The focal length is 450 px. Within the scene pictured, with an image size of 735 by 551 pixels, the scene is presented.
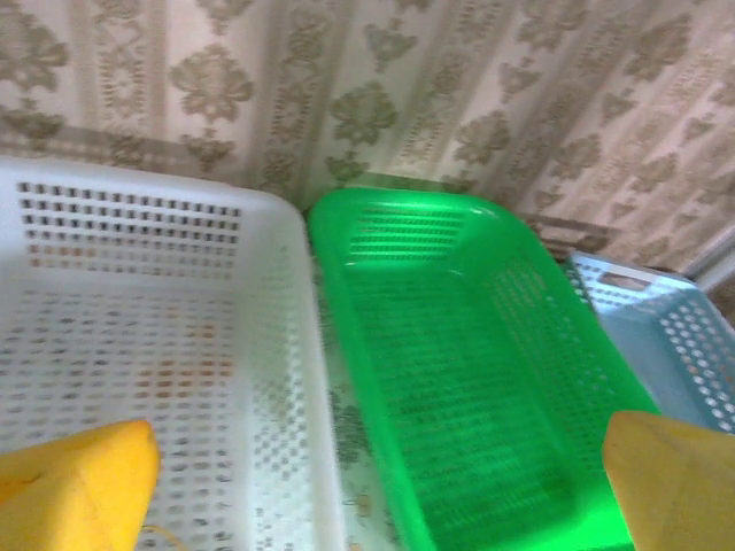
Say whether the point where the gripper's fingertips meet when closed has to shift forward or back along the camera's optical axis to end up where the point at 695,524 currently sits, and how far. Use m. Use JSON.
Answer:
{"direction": "back", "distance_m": 0.024}

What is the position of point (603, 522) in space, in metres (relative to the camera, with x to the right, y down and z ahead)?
(0.197, 0.210, 0.377)

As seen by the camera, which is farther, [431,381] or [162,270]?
[431,381]

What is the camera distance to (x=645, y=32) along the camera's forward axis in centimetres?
43.8

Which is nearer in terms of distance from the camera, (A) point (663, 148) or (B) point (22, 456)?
(B) point (22, 456)

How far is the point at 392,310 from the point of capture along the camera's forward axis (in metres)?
0.492

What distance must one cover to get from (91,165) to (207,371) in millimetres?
187

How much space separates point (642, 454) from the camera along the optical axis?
8.2cm

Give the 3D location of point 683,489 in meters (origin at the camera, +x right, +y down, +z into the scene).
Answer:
(0.051, 0.035, 0.072)

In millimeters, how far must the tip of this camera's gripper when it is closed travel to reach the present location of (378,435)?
213

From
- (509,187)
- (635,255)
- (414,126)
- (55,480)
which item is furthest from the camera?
(635,255)

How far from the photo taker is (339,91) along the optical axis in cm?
41.7

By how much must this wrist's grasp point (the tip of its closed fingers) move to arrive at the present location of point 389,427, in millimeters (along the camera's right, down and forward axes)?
(10, 66, 204)

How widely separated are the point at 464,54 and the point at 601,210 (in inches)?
13.64

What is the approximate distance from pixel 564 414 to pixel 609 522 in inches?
3.87

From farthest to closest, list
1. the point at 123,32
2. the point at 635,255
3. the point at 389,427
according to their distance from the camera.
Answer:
the point at 635,255, the point at 123,32, the point at 389,427

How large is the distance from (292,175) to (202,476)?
30.0 cm

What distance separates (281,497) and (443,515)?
0.150m

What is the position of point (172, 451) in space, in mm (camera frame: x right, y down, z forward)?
(-146, 129, 327)

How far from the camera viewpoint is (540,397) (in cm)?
46.4

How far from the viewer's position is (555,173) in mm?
561

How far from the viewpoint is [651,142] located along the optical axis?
1.821 feet

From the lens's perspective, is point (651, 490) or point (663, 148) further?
point (663, 148)

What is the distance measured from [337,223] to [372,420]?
0.688 feet

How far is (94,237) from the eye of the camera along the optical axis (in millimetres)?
375

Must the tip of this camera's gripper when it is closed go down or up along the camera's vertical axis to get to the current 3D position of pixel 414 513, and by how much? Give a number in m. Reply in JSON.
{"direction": "down", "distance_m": 0.107}

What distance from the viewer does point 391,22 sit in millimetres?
380
